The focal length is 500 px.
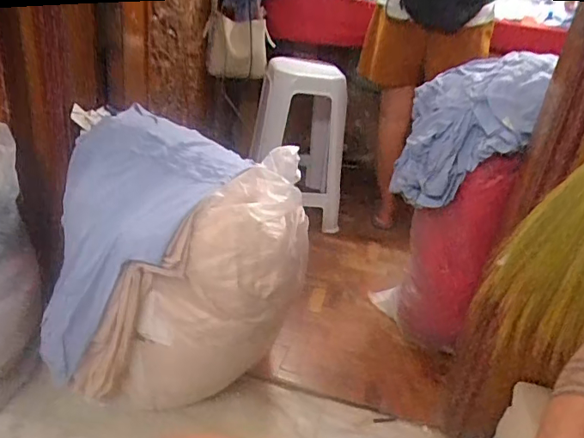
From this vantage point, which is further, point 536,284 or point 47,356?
point 47,356

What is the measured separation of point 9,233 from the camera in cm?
99.7

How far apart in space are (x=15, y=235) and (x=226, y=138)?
1436 millimetres

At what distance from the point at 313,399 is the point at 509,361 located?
47.6 centimetres

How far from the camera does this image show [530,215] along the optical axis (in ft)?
2.96

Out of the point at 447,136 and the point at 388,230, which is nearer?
the point at 447,136

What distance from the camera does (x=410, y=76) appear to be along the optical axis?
1904mm

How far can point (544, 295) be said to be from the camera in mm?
924

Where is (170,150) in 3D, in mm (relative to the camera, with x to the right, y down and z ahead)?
(-269, -151, 1108)

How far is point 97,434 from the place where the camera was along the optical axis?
1108 millimetres

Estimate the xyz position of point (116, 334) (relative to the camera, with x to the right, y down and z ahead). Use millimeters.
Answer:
(-363, 239, 1033)

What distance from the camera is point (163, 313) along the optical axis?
1019mm

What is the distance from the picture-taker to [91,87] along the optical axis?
3.426 feet

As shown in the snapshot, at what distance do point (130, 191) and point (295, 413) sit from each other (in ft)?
2.12

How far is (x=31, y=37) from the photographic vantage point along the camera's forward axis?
3.293 feet

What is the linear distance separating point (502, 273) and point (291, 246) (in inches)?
16.69

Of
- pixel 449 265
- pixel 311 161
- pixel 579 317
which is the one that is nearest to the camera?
pixel 579 317

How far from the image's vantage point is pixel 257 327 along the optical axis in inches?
41.63

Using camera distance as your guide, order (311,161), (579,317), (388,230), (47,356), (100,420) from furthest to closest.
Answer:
1. (311,161)
2. (388,230)
3. (100,420)
4. (47,356)
5. (579,317)

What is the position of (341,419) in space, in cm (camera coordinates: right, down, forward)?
(11.9, 48.2, 120.1)

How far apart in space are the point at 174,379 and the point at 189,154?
0.49 m

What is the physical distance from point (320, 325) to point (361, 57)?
1.17 meters

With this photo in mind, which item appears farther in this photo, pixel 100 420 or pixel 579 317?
pixel 100 420
